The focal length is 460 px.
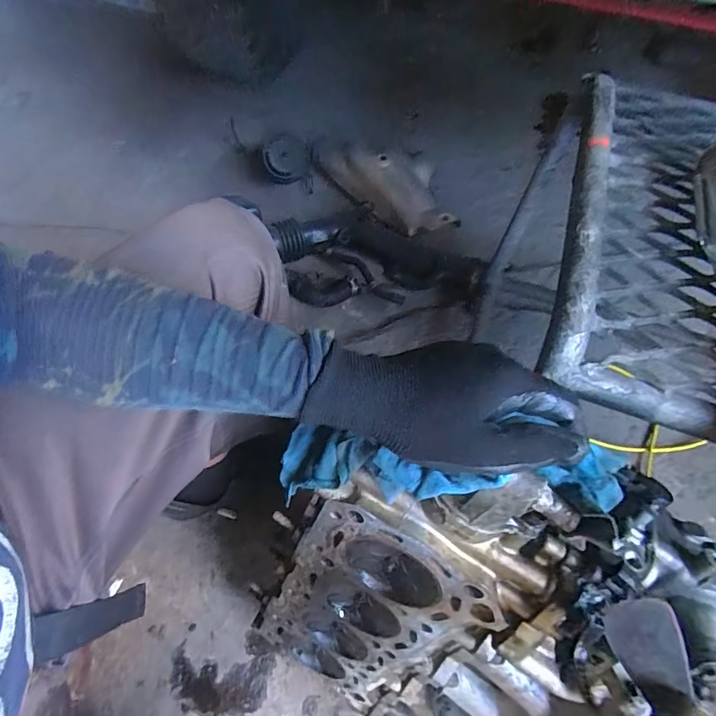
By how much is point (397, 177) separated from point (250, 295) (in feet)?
2.53

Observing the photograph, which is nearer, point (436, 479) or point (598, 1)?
point (436, 479)

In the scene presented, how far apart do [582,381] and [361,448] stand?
0.16 meters

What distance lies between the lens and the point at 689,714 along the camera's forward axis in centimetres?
25.9

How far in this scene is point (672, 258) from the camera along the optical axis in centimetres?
39.1

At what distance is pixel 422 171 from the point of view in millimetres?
1089

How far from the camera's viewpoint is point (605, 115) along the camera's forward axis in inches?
17.54

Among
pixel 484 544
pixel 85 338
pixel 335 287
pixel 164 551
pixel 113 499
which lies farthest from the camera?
pixel 335 287

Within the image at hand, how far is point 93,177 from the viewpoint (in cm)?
163.6

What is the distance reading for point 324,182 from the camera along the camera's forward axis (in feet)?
3.56

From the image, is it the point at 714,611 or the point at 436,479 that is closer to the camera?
the point at 436,479

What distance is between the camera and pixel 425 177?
3.588 feet

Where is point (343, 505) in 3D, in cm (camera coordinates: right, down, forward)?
(-1.4, 10.9, 34.2)

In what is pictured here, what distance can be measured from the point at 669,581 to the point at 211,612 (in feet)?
1.83

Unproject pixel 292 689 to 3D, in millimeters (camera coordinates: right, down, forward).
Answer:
(-92, 443, 614)

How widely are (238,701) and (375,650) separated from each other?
0.937 ft

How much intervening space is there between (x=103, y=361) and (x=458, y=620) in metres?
0.32

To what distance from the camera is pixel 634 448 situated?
84.5cm

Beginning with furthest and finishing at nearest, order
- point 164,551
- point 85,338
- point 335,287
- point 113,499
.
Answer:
point 335,287 → point 164,551 → point 113,499 → point 85,338

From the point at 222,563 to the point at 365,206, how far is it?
783mm

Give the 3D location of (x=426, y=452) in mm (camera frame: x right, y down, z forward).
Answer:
(38, 55, 275)

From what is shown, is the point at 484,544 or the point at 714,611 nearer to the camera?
the point at 484,544

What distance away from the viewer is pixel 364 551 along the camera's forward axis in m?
0.37
